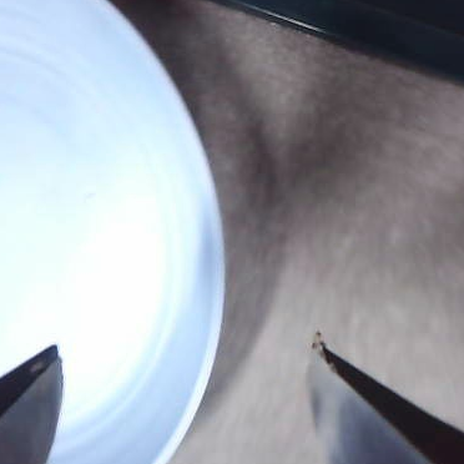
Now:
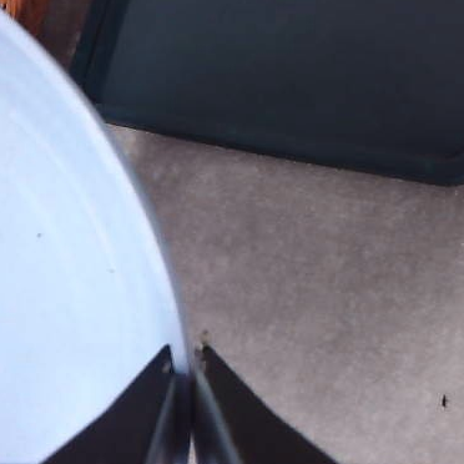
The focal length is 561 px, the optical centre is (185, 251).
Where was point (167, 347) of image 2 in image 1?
on the gripper
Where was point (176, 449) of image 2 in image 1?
on the gripper
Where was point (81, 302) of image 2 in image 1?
out of view
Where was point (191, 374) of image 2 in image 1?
on the gripper
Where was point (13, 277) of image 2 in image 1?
out of view
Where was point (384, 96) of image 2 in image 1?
out of view
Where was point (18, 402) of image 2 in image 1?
out of view
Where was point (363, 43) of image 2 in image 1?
out of view
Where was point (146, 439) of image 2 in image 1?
on the gripper
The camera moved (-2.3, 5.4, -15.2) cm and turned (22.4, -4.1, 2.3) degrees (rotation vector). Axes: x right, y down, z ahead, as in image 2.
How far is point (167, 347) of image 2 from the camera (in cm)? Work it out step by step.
Same point in image 1: it moves with the camera, so can't triangulate
Depth ≈ 12.6 cm
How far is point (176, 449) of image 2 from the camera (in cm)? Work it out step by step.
Same point in image 1: it moves with the camera, so can't triangulate
Depth ≈ 12.0 cm
